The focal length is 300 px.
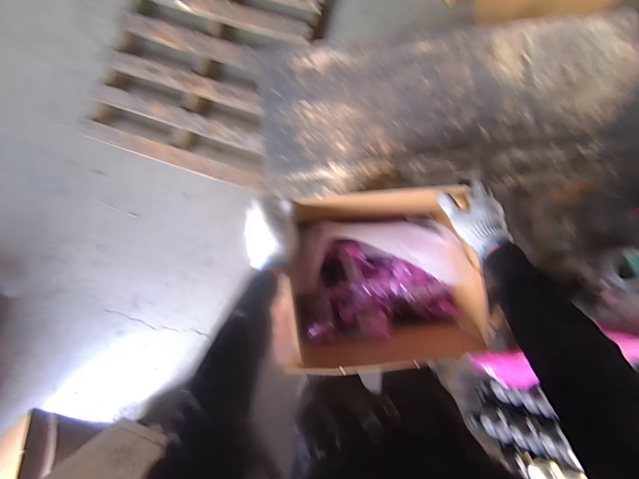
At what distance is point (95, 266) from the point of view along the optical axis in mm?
1406

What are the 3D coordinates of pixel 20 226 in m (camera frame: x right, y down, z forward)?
(-1.423, -0.063, 1.411)

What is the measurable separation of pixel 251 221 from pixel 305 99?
1.691 ft

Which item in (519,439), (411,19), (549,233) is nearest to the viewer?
(549,233)

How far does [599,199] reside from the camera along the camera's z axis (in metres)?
0.78

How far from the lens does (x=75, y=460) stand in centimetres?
109.7

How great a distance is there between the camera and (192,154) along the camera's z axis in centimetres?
133.6

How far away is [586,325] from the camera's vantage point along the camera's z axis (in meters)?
0.35

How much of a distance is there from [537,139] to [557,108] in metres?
0.10

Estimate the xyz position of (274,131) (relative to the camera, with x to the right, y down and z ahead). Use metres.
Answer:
(-0.135, -0.322, 0.883)

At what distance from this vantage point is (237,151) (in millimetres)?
1330

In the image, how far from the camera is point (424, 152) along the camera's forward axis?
0.84 m

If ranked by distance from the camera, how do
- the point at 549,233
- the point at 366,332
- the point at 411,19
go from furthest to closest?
the point at 411,19, the point at 549,233, the point at 366,332

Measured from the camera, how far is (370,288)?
677mm

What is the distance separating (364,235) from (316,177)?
0.29 metres

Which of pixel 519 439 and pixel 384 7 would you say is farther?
pixel 384 7

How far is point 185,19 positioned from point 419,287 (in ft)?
5.15

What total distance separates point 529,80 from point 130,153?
1.54 meters

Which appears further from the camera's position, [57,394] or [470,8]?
[57,394]

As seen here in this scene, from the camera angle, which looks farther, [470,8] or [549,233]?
[470,8]

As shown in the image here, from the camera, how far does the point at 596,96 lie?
2.632 ft

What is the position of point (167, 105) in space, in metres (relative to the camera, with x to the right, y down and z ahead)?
(-0.688, -0.605, 1.341)

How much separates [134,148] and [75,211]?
428 mm
